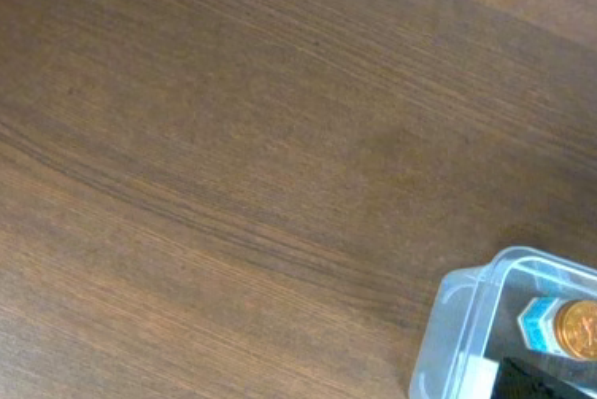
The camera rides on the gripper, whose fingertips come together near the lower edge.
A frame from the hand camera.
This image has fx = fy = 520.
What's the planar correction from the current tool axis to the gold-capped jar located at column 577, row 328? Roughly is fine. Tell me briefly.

Go 9 inches right and 6 inches down.

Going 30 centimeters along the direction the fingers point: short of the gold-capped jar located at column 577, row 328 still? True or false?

False.

